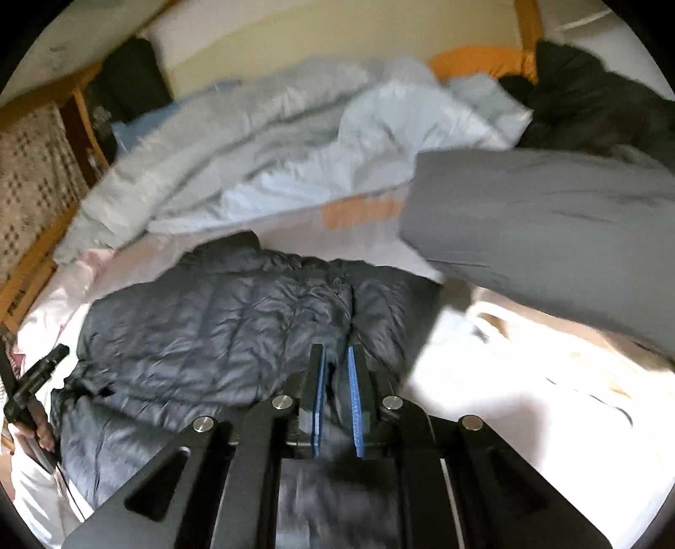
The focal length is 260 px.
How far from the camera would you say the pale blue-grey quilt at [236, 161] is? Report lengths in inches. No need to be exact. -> 21 in
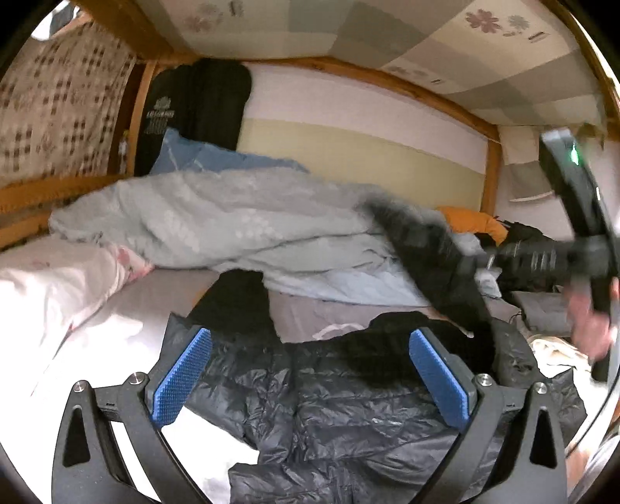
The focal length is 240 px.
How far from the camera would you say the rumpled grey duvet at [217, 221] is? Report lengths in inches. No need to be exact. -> 23 in
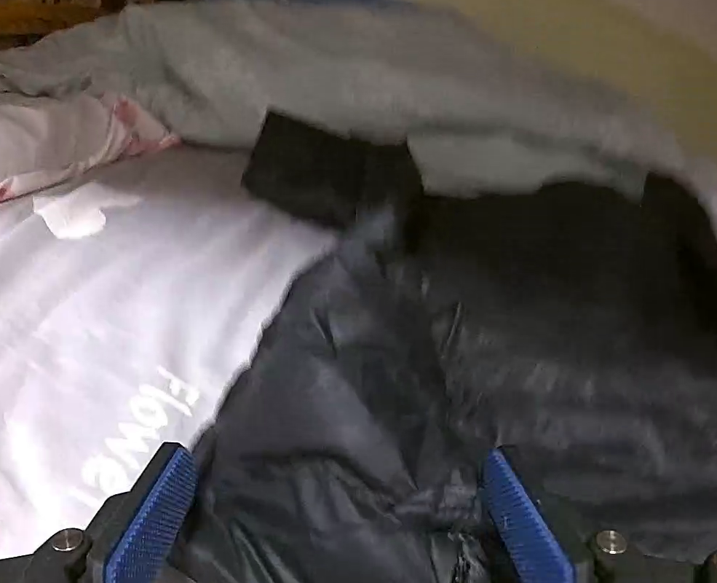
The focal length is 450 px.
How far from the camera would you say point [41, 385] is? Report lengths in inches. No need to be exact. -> 7 in
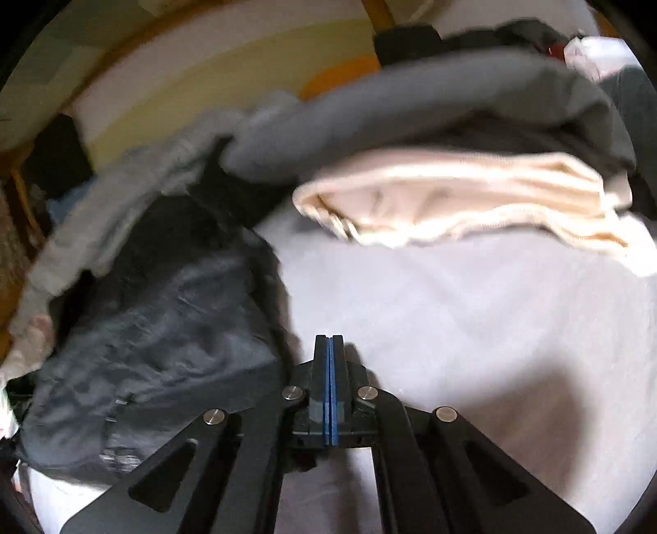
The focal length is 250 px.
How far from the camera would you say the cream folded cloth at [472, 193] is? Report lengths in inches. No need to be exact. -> 6 in
